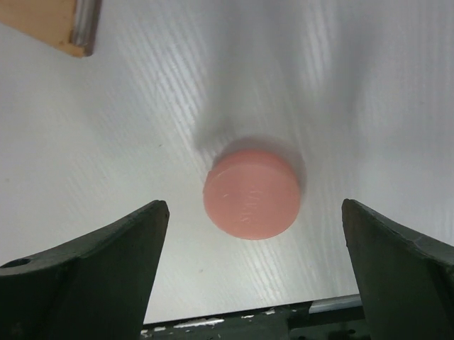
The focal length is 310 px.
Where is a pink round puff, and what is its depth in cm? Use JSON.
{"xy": [252, 193], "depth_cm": 17.4}
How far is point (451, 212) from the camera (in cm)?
18.7
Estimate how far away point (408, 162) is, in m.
0.172
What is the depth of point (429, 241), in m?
0.092
